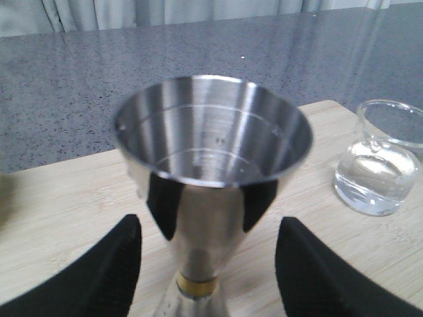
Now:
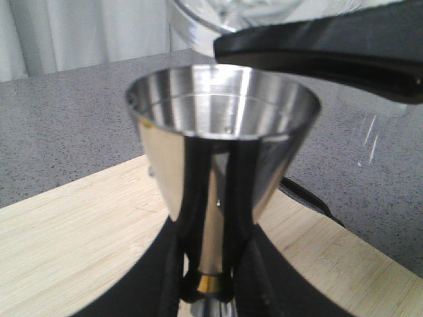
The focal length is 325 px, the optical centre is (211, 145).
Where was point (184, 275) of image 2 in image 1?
on the gripper
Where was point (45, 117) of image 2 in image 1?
[156, 66]
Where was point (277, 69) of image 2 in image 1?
moved
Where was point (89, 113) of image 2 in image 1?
[199, 67]
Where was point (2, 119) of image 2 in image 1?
[115, 63]
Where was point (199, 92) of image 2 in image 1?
moved
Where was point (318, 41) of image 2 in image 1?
moved
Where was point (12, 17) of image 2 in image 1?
out of view
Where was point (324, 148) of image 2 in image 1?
out of view
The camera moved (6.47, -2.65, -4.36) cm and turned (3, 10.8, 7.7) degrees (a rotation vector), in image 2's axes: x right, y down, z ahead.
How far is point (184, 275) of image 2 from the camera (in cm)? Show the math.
In image 1: it moves with the camera, so can't triangulate
Depth ≈ 7.5 cm
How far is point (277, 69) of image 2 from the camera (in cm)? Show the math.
In image 1: it moved, so can't triangulate
Depth ≈ 10.7 cm
